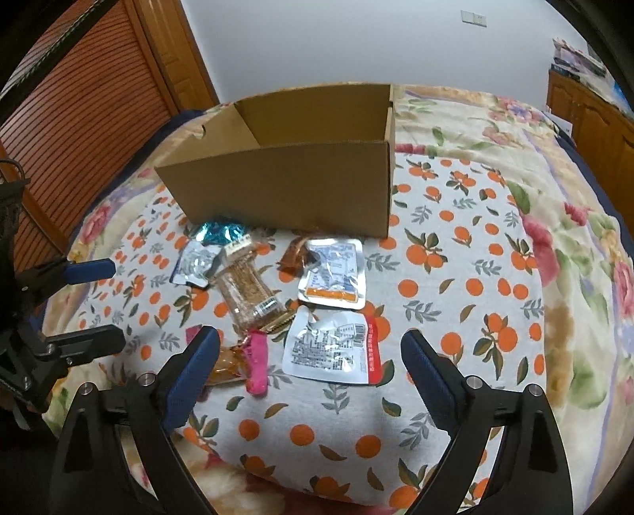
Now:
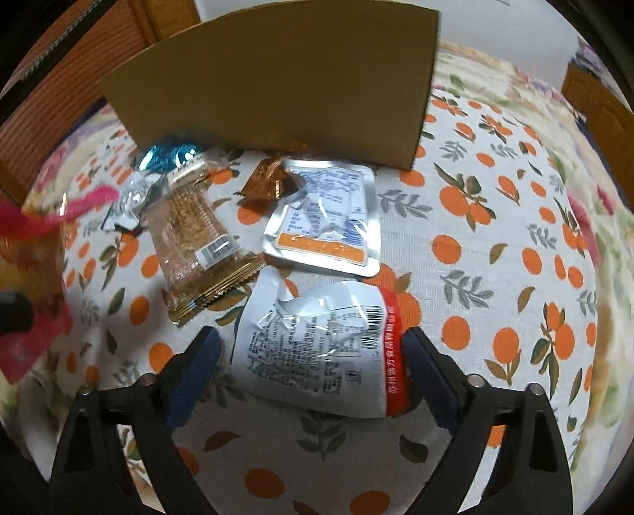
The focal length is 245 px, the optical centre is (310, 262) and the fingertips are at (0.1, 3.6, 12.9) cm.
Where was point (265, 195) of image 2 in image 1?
[296, 264]
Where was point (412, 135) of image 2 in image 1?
[383, 218]
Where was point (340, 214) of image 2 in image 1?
[340, 274]
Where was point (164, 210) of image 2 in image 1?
[229, 278]
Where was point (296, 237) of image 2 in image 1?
[316, 289]
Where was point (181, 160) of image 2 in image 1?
[231, 235]
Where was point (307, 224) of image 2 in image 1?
[322, 282]
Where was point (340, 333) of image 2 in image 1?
[341, 337]
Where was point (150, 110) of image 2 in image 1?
[205, 197]
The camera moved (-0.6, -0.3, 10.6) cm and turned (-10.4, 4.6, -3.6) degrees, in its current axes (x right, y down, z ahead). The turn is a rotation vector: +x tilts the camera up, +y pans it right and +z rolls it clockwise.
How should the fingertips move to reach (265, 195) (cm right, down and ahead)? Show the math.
Same point in image 1: (296, 264)
Lens distortion: too large to triangulate
Depth by eye ≈ 15.1 cm
Right of the camera ≈ -2.9 cm
Down from the camera ≈ -4.3 cm
Offset = (right, down, depth) - fingertips = (-2.9, -4.3, 15.1) - (0.1, 3.6, 12.9) = (-3.0, -7.9, 2.2) cm
Between the fingers? no
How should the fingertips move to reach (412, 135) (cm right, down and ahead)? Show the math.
Same point in image 1: (383, 218)
Lens distortion: too large to triangulate
Depth by eye ≈ 13.7 cm
Right of the camera ≈ 6.8 cm
Down from the camera ≈ -8.5 cm
Offset = (right, down, depth) - fingertips = (6.8, -8.5, 13.7) - (0.1, 3.6, 12.9) = (6.7, -12.1, 0.8) cm
Between the fingers? no
